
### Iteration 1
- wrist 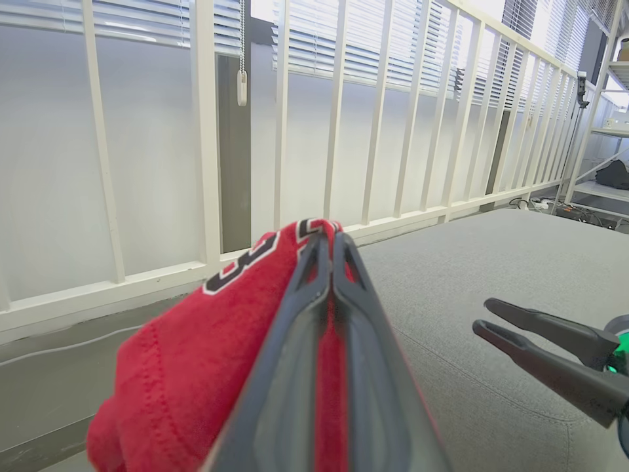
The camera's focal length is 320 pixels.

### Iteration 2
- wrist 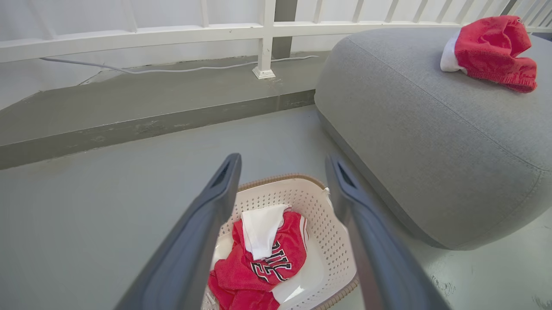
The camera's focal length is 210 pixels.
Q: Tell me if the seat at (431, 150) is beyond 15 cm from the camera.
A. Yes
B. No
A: A
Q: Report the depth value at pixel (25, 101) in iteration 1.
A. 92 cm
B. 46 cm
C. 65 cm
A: C
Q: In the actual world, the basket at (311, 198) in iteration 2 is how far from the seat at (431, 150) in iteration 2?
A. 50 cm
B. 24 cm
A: B
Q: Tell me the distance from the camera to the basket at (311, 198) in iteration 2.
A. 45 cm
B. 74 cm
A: A
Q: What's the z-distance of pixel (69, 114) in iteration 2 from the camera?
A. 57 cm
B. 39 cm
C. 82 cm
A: A
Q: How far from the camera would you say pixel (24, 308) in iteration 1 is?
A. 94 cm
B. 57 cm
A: B
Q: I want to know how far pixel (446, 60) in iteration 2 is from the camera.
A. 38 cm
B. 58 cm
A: A
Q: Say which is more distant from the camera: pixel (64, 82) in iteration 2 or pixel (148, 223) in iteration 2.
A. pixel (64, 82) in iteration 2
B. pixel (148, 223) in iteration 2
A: A
